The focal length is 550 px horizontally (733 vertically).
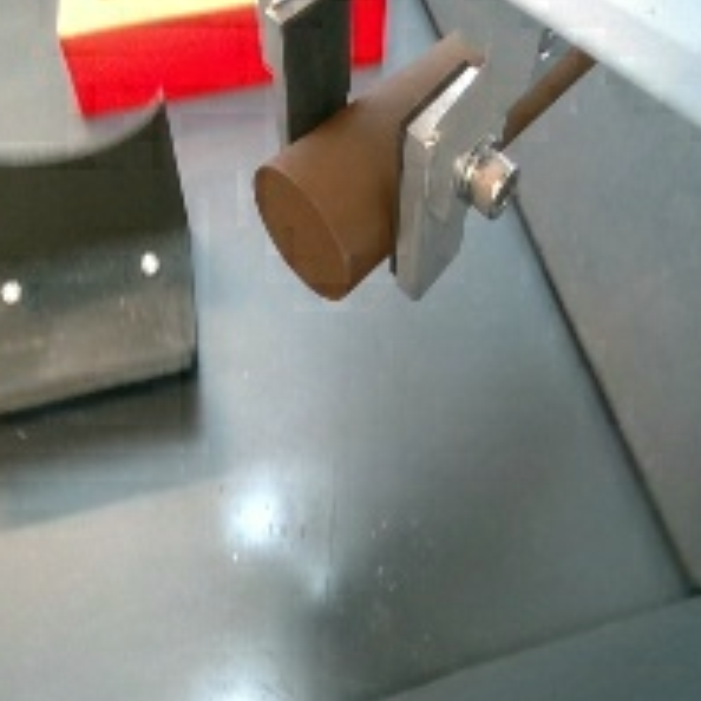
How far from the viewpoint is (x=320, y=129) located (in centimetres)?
13.6

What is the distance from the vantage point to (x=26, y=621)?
0.775 feet

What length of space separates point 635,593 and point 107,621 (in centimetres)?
23.1

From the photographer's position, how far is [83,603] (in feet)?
0.79

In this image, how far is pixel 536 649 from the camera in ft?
0.76

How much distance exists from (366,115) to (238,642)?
0.18 m

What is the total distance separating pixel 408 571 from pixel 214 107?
0.28 metres

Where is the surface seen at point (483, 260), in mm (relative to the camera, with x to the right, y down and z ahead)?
(81, -42, 338)

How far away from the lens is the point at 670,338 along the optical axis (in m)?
0.27

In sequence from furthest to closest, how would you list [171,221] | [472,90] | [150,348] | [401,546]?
[171,221] > [150,348] > [401,546] > [472,90]

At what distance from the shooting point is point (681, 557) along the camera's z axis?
0.831ft

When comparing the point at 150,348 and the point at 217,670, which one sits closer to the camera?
the point at 217,670

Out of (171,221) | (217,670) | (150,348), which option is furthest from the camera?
(171,221)

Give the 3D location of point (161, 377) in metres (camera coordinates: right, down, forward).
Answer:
(-0.101, 0.010, 0.293)

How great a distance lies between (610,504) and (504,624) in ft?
0.24

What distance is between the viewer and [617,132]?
31.1 centimetres

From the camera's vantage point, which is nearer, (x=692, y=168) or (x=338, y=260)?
(x=338, y=260)

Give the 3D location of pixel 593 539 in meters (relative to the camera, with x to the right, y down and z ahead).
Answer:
(0.113, 0.066, 0.262)

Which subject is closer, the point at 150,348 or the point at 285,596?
the point at 285,596

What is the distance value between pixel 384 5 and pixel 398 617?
0.32 metres

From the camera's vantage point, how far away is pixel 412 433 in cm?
28.3

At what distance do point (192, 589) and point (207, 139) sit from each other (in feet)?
0.77

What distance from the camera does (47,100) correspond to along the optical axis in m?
0.40
